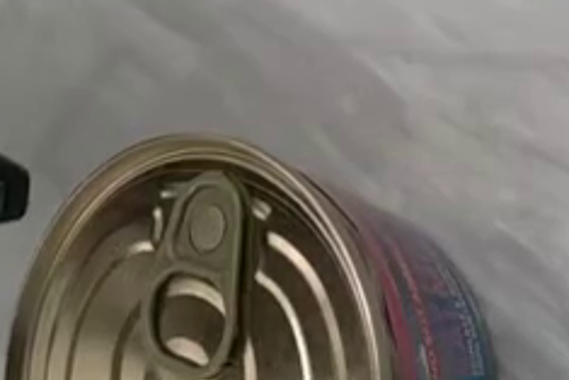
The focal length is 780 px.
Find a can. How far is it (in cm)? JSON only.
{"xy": [228, 289], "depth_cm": 11.6}
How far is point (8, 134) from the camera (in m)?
0.235
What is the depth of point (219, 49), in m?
0.184
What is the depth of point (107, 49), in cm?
21.0
